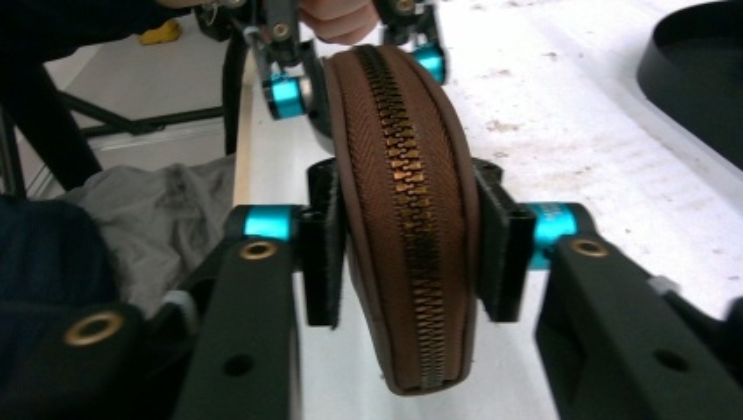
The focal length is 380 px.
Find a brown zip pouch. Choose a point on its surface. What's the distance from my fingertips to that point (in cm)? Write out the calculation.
Where the fingertips would meet: pixel (401, 231), depth ≈ 11.2 cm
Brown zip pouch: pixel (403, 160), depth ≈ 8.5 cm
Ahead = object depth − fingertip depth = 8.5 − 11.2 = -2.7 cm
Right of the fingertips ≈ -0.2 cm
Down from the fingertips ≈ -1.7 cm
Straight-line distance = √(ahead² + right² + down²) = √((-2.7)² + (-0.2)² + (-1.7)²) = 3.2 cm
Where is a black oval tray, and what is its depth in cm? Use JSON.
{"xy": [700, 84], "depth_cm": 22.7}
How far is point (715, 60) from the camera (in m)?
0.289
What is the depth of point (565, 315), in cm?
7.1
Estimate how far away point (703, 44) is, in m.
0.303
